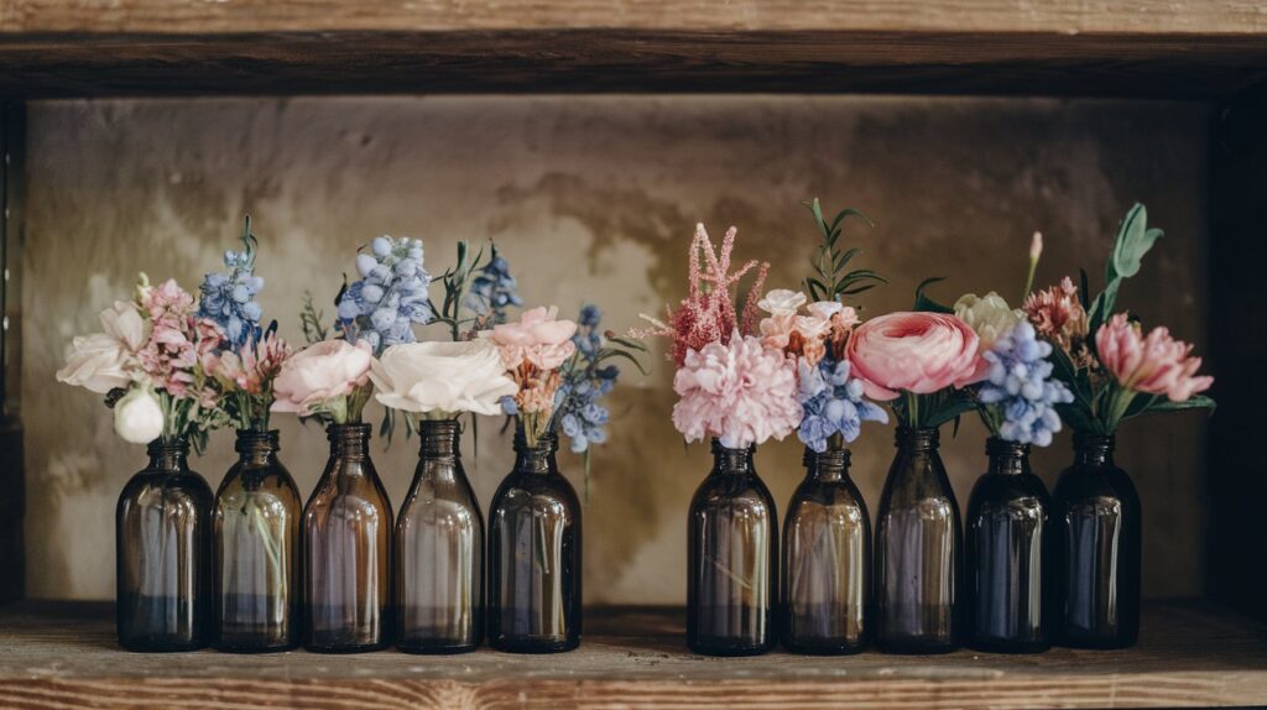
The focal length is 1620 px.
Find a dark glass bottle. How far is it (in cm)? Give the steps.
Position in the image: (439, 552)
Endpoints: (439, 423), (439, 651)
Span in the image = 651 - 423 = 228 px
Actual span ≈ 14.4 cm
Depth = focal length × actual span / span in the image = 1620 × 14.4 / 228 = 102.3 cm
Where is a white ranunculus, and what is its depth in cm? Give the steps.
Position in the image: (442, 377)
Endpoints: (370, 376), (514, 381)
Span in the image = √((514 - 370)² + (381 - 376)²) = 144 px
Actual span ≈ 8.6 cm
Depth = focal length × actual span / span in the image = 1620 × 8.6 / 144 = 96.8 cm
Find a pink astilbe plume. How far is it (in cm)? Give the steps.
Position in the image: (709, 298)
Endpoints: (674, 361), (738, 230)
Span in the image = √((738 - 674)² + (361 - 230)²) = 146 px
Actual span ≈ 9.0 cm
Depth = focal length × actual span / span in the image = 1620 × 9.0 / 146 = 99.9 cm
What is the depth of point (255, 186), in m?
1.199
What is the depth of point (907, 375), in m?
0.968
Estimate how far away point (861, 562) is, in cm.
102.3
